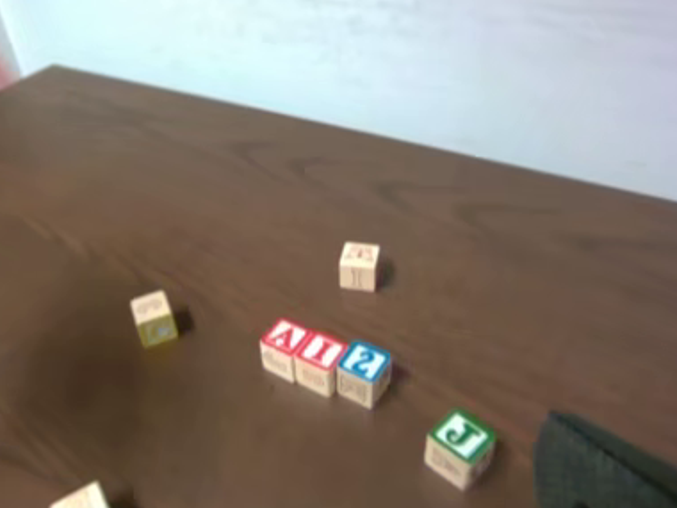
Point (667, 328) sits 19.1 inches from the camera.
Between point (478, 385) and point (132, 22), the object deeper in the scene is point (132, 22).
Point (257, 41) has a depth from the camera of 31.2 inches.
